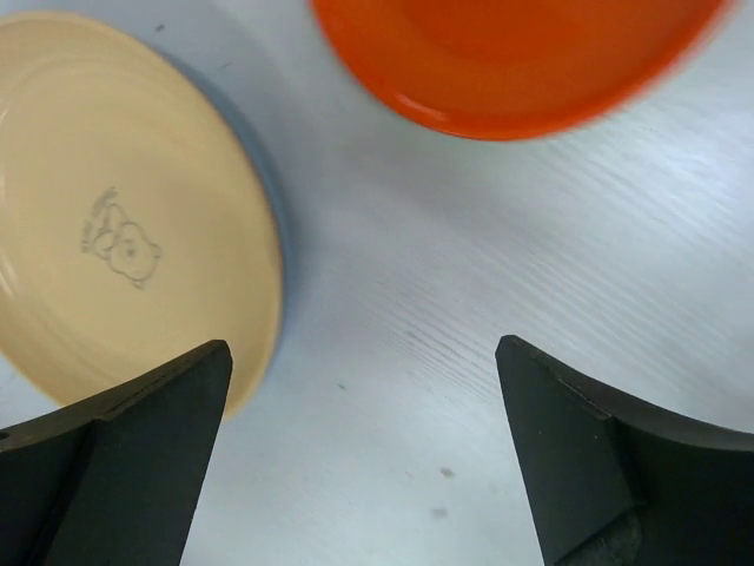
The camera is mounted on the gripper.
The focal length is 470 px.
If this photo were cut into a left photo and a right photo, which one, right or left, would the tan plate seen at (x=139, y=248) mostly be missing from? right
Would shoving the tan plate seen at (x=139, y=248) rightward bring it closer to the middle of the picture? yes
